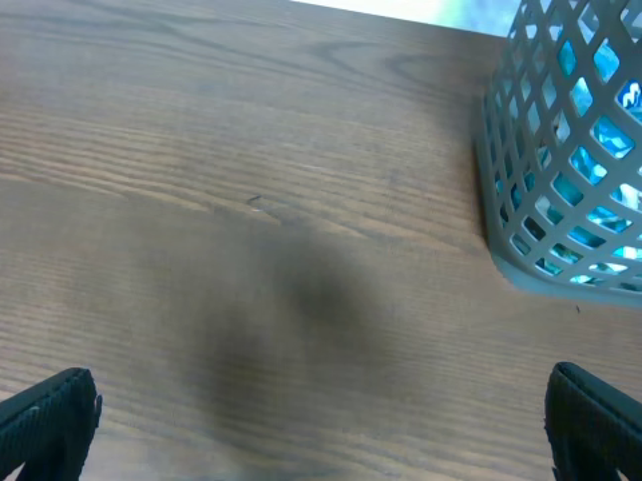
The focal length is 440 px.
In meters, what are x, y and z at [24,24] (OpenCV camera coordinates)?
(-0.336, -0.245, 0.473)

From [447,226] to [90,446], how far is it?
354mm

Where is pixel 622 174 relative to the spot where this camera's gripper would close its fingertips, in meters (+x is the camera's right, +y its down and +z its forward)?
(0.164, -0.069, 0.139)

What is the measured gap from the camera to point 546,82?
29.1 centimetres

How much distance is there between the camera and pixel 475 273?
37.3 centimetres

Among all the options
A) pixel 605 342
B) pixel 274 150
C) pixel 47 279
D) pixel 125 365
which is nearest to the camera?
pixel 125 365

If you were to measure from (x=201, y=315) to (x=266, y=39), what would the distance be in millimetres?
354

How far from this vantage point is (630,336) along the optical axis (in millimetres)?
359

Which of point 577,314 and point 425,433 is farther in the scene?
point 577,314

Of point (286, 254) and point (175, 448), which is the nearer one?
point (175, 448)

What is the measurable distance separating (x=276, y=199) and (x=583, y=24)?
0.249 meters

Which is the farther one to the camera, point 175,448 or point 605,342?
point 605,342

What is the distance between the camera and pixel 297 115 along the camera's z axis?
1.475 ft

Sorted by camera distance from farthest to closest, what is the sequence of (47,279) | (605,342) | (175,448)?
(605,342) > (47,279) > (175,448)

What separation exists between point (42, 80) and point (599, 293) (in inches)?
21.69

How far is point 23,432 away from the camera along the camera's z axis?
0.069 meters

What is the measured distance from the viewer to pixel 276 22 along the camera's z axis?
0.535m

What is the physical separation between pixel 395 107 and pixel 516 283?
0.740ft

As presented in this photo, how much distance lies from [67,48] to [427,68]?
0.408m

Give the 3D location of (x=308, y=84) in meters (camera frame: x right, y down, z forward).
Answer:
(-0.015, -0.172, 0.478)

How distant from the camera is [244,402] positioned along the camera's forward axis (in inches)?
11.46

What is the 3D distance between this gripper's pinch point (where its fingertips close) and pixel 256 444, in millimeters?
211

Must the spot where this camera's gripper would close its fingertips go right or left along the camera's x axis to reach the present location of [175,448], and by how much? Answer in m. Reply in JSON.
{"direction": "left", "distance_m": 0.087}

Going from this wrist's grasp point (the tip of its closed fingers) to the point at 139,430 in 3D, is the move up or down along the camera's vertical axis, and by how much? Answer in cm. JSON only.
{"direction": "down", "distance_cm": 8.9}

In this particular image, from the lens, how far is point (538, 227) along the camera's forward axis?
1.039 feet

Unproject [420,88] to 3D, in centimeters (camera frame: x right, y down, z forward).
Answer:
(11.2, -17.2, 49.8)

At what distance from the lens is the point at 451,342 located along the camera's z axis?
1.101 feet
